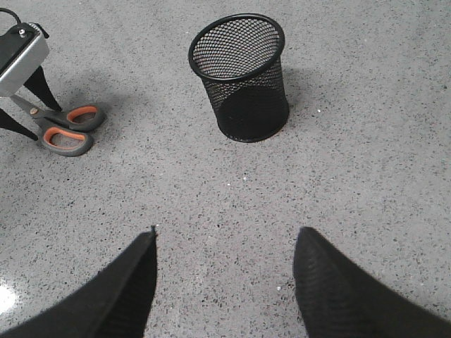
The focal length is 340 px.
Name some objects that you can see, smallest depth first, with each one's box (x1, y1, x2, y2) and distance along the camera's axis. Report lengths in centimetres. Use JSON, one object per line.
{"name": "black mesh pen holder", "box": [189, 14, 289, 142], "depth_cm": 36.6}
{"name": "gray and orange scissors", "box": [11, 95, 106, 156], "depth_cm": 44.3}

